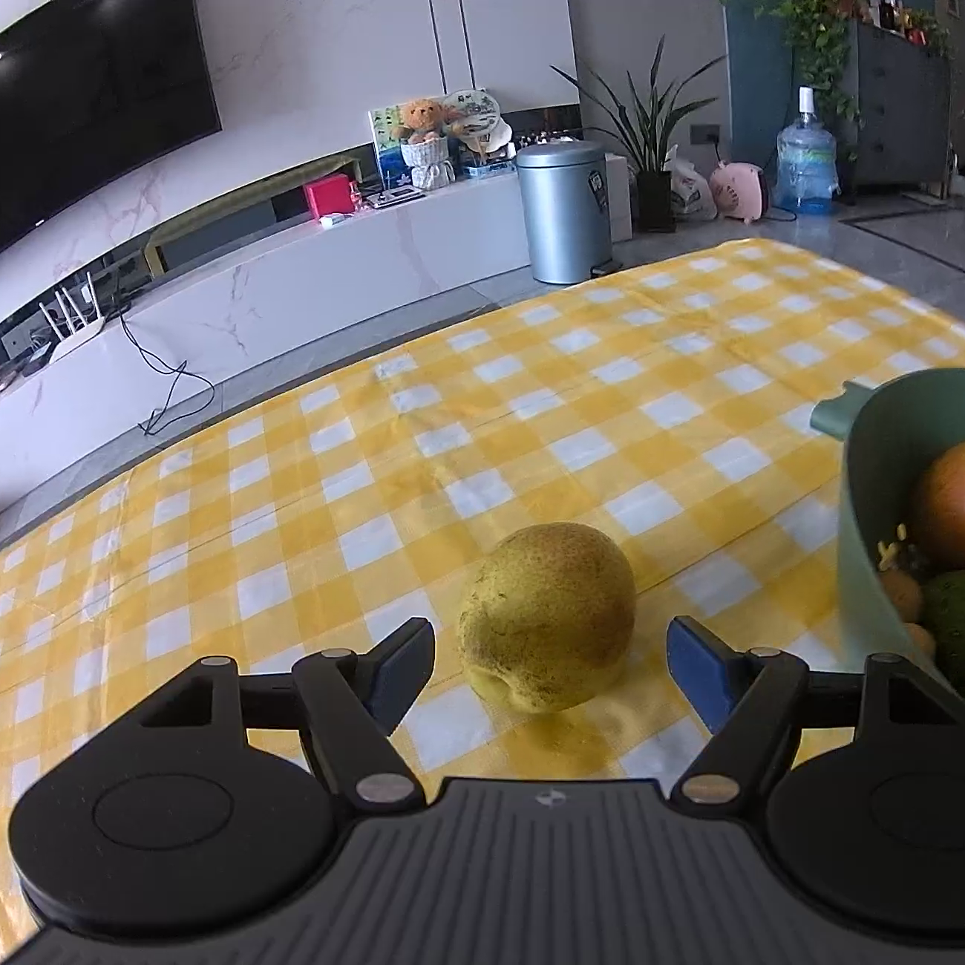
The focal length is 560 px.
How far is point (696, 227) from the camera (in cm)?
182.1
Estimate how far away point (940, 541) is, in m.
0.18
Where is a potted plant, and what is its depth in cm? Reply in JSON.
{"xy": [652, 149], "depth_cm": 163.4}
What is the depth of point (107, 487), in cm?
33.8
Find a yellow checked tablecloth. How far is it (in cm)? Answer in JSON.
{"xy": [548, 387], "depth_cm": 35.0}
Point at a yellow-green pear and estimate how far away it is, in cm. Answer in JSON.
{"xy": [545, 615], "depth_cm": 15.9}
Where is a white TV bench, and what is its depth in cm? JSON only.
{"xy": [288, 275], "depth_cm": 129.6}
